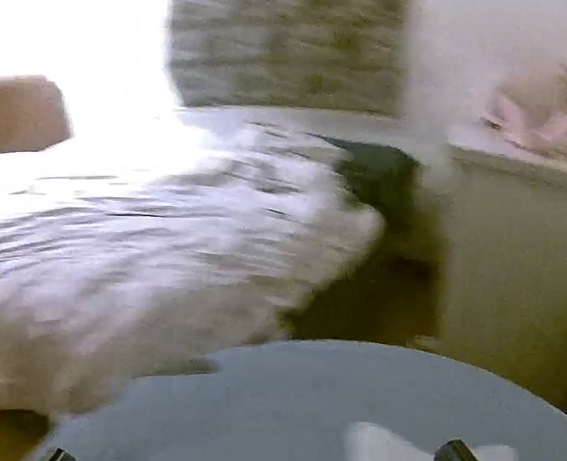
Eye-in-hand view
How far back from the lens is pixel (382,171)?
66.0 inches
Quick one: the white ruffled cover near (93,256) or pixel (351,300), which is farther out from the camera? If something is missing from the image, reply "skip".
pixel (351,300)
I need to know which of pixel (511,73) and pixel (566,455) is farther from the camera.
pixel (511,73)
